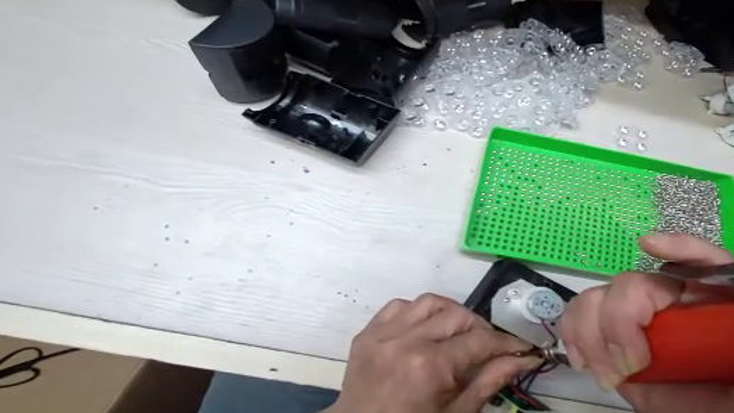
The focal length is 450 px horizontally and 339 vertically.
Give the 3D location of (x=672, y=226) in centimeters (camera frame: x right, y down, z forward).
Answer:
(28.1, 2.8, 37.2)

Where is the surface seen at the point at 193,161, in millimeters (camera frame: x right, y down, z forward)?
(-141, -54, 417)

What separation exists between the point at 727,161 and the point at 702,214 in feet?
0.359

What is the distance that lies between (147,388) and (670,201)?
0.553m

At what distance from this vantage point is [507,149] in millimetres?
396

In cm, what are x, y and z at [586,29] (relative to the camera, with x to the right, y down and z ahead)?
(25.2, -27.2, 44.2)

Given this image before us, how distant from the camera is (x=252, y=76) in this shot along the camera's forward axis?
38.7cm

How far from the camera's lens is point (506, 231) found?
37.7 cm

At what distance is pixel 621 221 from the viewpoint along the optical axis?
1.233ft

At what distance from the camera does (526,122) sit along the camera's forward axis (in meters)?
0.395

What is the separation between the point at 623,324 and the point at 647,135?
354 mm

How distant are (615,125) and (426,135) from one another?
0.680ft

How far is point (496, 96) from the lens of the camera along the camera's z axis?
1.329 feet

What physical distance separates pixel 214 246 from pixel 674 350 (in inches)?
12.84

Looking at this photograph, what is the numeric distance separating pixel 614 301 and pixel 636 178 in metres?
0.277

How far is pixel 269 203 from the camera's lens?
15.83 inches

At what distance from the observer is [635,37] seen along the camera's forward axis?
18.09 inches

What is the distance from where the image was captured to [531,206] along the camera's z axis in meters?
0.383
